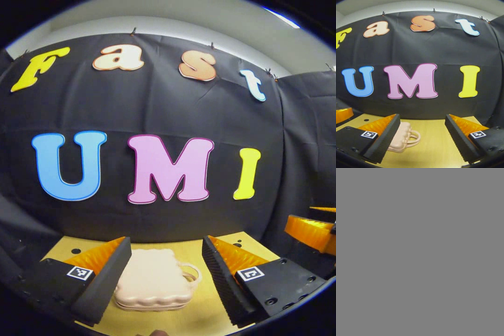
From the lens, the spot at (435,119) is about 718 millimeters away.
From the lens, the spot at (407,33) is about 612 millimeters away.
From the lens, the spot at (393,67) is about 645 millimeters away.
